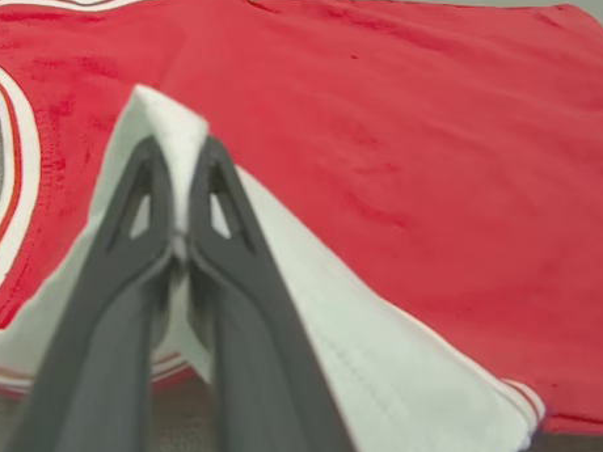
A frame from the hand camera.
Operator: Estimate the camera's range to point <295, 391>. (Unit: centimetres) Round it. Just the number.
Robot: 7
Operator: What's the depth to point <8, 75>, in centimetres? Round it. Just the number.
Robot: 28
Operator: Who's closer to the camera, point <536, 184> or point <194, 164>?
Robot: point <194, 164>
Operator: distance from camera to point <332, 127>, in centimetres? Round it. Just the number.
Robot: 33
